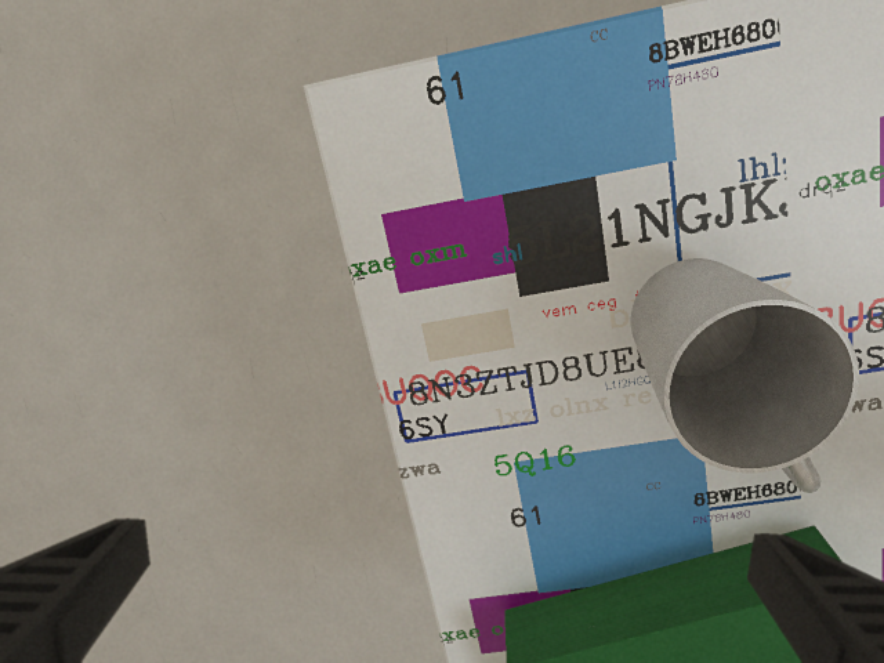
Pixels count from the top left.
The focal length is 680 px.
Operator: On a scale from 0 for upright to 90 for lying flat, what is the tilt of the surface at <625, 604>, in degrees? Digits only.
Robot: 0
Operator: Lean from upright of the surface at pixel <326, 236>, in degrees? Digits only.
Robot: 90
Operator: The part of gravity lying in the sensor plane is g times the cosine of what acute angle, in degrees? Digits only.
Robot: 71
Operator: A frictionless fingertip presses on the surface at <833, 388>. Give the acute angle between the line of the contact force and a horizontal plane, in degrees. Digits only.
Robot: 2
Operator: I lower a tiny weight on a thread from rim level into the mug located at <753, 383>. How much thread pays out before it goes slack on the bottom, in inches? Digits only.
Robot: 4
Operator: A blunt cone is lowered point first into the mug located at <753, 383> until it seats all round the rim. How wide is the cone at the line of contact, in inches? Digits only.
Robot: 3
